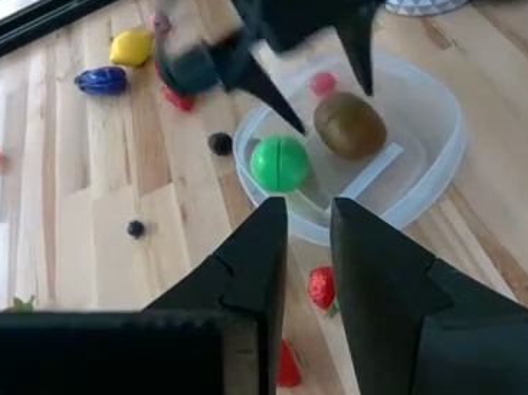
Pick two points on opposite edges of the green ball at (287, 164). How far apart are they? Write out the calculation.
Real span ~ 4.9 cm
Opposite edges: (249, 164), (308, 164)
Span in the image = 308 - 249 = 59 px
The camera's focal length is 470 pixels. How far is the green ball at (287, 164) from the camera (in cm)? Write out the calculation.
Distance from the camera = focal length * real span / span in the image = 470 * 4.9 / 59 = 39.0 cm
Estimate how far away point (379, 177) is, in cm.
39.6
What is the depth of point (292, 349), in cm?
33.6
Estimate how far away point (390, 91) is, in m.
0.45
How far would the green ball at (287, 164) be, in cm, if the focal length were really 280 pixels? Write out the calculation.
Distance from the camera = focal length * real span / span in the image = 280 * 4.9 / 59 = 23.3 cm
